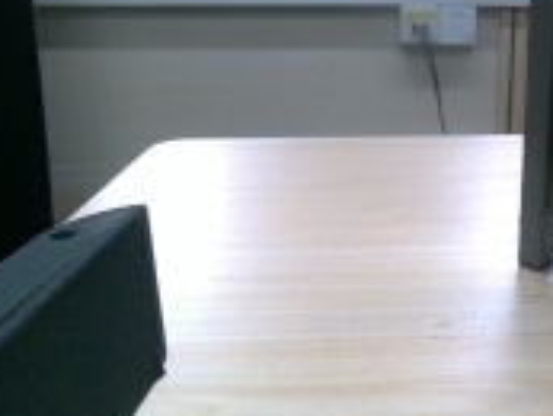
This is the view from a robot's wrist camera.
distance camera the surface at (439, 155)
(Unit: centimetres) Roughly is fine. 48 centimetres.
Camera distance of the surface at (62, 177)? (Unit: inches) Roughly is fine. The depth is 68 inches.
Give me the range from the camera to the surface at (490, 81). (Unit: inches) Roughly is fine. About 62 inches from the camera.
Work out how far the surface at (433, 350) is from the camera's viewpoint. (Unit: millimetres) About 237 millimetres from the camera.
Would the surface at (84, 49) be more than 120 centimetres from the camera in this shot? Yes
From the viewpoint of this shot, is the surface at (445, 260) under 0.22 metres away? No
